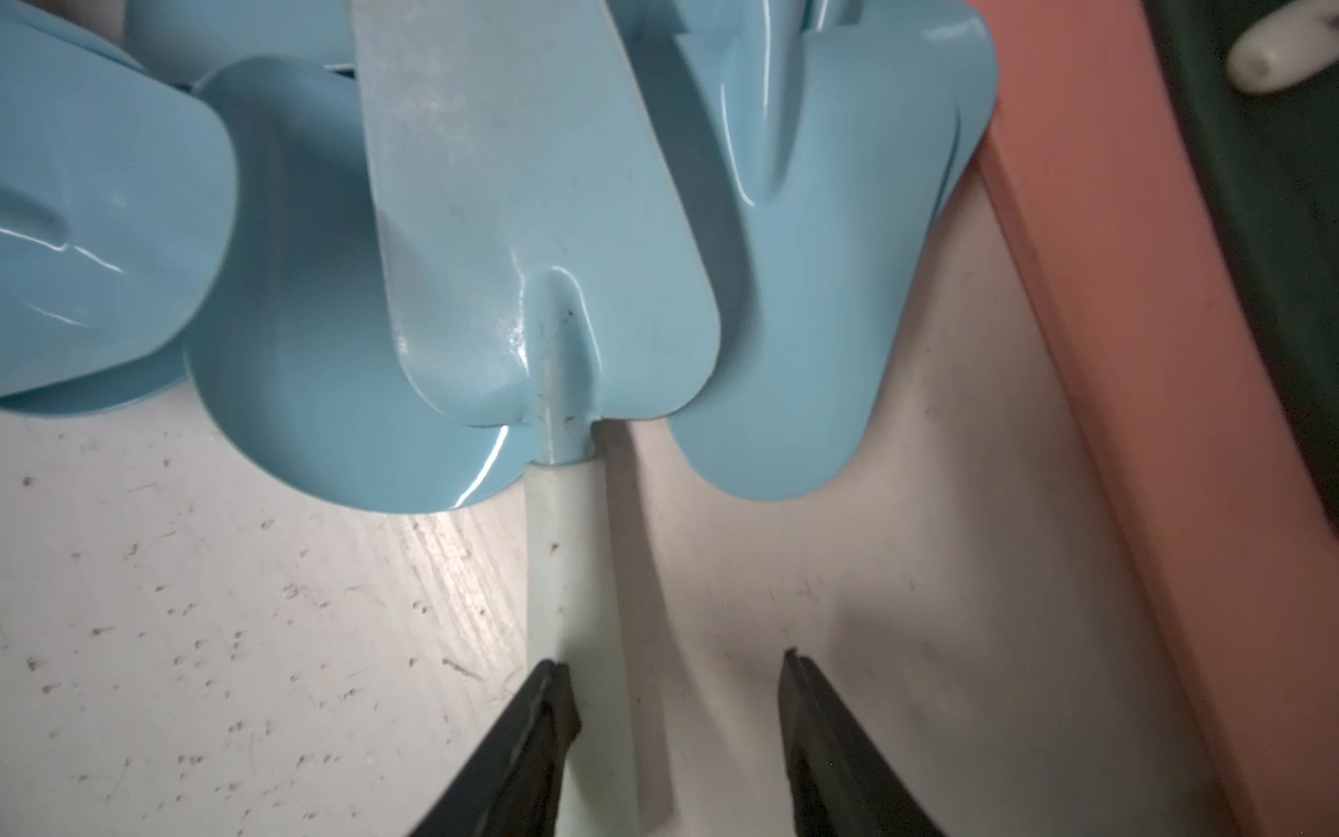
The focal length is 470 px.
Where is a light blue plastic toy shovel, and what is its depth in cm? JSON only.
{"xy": [555, 321], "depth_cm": 9.5}
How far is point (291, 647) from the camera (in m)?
0.117
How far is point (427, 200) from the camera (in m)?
0.091
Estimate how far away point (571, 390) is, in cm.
9.7
